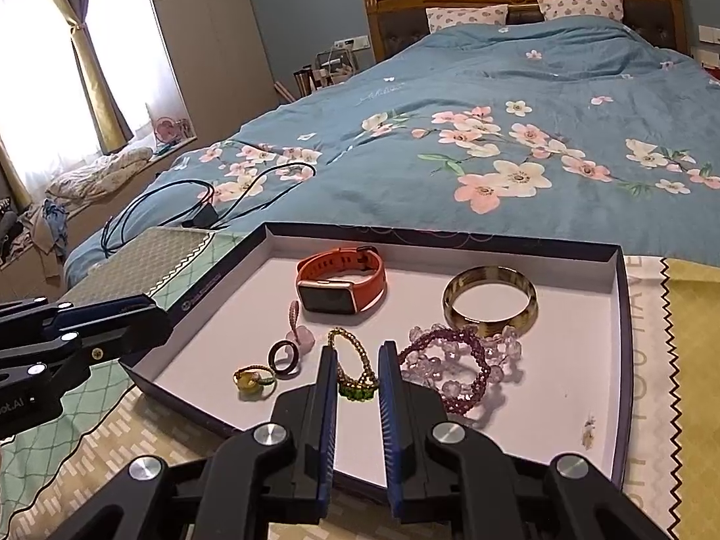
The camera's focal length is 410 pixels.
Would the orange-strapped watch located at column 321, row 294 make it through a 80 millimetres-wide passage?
Yes
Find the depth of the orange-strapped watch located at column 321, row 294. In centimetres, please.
27.3 centimetres
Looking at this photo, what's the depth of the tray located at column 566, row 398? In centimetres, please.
18.0 centimetres
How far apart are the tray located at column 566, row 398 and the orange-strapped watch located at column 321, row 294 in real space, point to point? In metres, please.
0.169 metres
